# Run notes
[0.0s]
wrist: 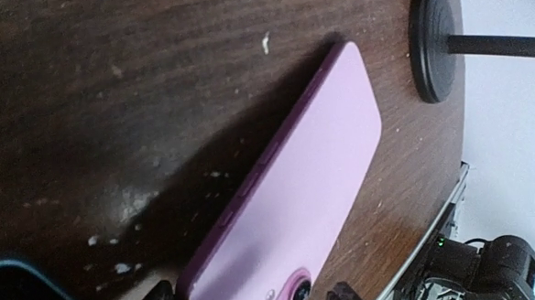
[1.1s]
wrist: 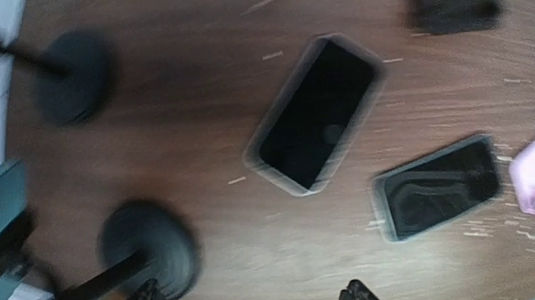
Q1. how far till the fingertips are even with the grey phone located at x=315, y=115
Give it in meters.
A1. 0.204

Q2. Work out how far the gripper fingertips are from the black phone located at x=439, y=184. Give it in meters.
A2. 0.255

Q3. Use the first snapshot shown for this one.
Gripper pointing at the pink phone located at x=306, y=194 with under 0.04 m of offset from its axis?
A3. Yes.

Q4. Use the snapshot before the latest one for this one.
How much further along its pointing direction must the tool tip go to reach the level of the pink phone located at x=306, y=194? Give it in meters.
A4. 0.040

